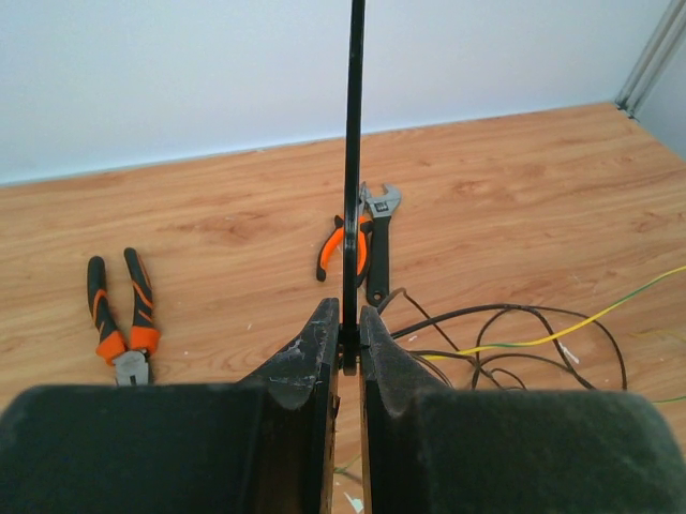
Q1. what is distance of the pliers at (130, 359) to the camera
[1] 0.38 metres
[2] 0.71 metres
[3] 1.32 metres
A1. [1] 0.38 metres

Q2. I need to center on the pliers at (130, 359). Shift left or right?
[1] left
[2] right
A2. [1] left

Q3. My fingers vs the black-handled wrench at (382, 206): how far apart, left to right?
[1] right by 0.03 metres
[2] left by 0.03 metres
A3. [1] right by 0.03 metres

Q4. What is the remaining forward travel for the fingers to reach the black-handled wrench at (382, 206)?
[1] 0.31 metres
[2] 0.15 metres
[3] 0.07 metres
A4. [1] 0.31 metres

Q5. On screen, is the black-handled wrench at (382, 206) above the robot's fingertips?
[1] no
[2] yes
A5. [2] yes

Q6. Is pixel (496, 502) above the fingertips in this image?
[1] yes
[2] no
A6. [2] no

